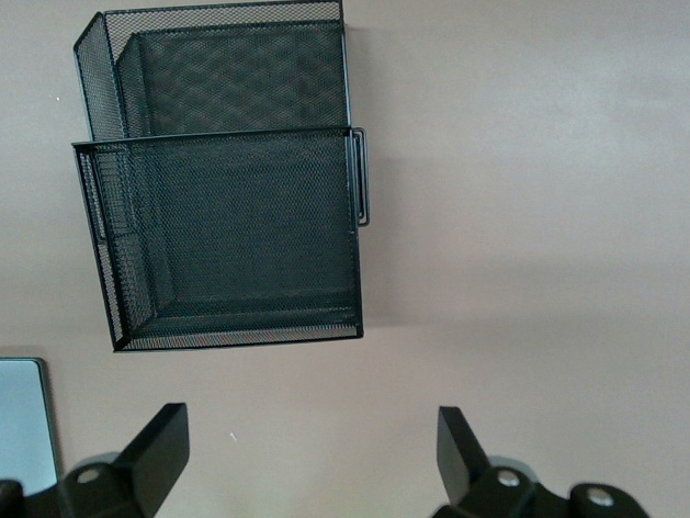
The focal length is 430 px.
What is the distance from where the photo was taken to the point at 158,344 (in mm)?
414

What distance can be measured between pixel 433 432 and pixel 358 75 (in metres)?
0.490

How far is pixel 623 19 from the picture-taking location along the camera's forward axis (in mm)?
495

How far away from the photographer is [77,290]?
55.7 centimetres

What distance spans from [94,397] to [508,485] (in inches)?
25.20

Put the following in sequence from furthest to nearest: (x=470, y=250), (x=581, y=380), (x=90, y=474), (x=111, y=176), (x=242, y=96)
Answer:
(x=581, y=380)
(x=470, y=250)
(x=242, y=96)
(x=111, y=176)
(x=90, y=474)

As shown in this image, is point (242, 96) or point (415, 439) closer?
point (242, 96)

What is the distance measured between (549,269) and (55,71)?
2.162 ft

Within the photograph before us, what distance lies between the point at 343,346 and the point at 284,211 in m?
0.198

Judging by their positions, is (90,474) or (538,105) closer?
(90,474)

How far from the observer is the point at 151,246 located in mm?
508

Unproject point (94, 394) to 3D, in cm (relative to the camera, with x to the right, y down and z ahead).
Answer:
(-35.0, 19.0, 58.8)

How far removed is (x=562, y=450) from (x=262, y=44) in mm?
680

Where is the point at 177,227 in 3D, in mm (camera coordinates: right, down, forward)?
(-211, -39, 534)

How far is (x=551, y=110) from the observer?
515 millimetres

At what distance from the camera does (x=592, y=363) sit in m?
0.582

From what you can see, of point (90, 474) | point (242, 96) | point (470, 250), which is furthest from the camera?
point (470, 250)

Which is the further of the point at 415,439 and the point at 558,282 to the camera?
the point at 415,439

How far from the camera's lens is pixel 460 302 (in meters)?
0.563

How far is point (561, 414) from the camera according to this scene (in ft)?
1.960

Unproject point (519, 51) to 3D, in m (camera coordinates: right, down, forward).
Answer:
(0.207, -0.247, 0.501)

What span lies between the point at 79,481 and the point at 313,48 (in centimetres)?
49.7

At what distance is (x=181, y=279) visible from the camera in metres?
0.548
